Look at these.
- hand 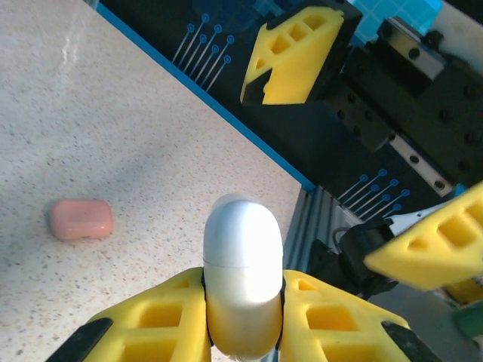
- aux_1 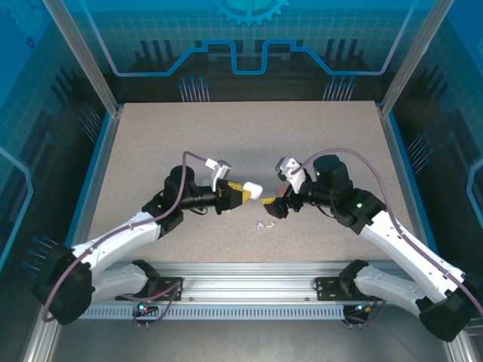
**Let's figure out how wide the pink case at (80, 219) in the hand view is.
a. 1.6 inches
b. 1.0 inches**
a.

